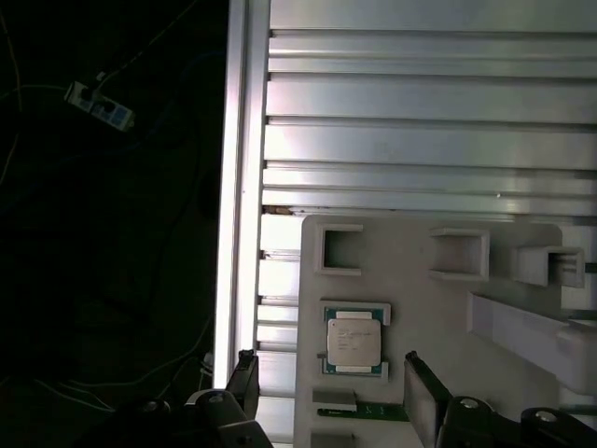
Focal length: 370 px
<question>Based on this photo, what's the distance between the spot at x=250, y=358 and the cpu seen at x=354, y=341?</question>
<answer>17.4 centimetres</answer>
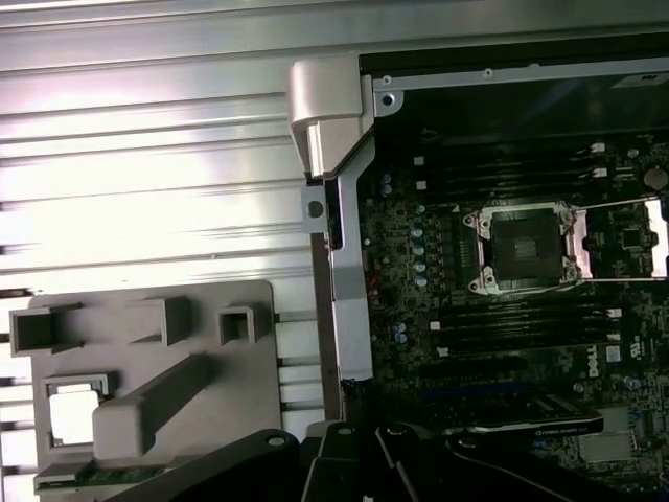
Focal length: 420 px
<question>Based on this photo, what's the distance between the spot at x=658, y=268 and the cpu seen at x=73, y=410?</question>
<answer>47.3 centimetres</answer>
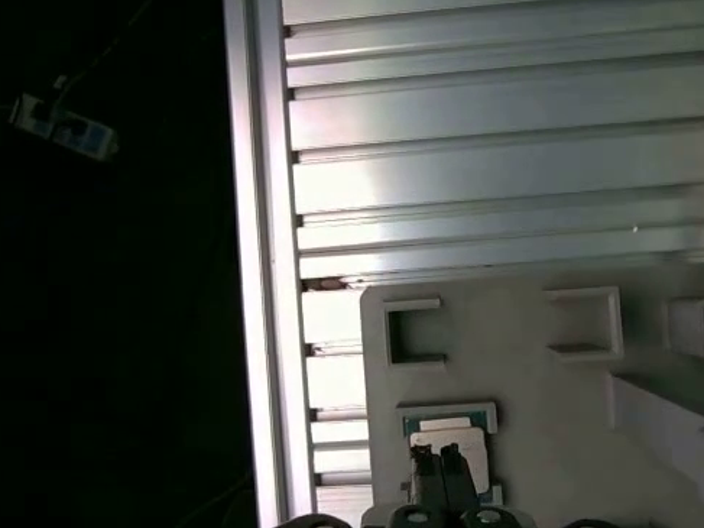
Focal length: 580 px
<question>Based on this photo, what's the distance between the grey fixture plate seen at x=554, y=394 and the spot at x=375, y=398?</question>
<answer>10.5 centimetres</answer>
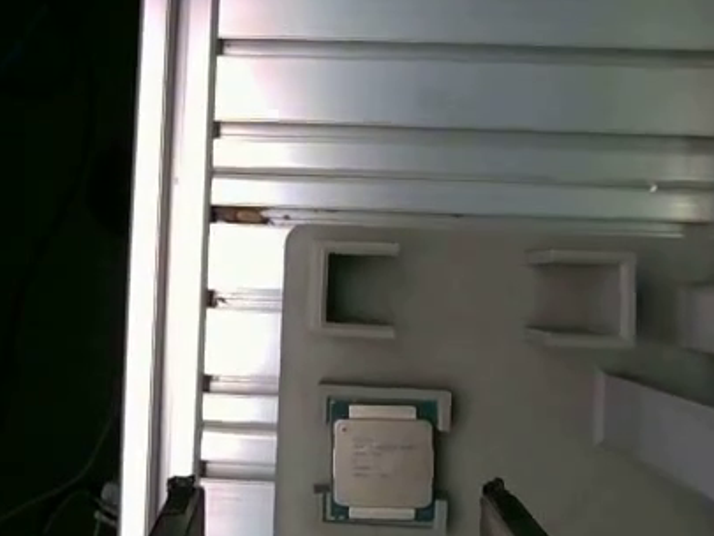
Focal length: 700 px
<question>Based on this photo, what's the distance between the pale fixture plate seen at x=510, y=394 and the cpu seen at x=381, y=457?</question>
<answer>6.5 centimetres</answer>
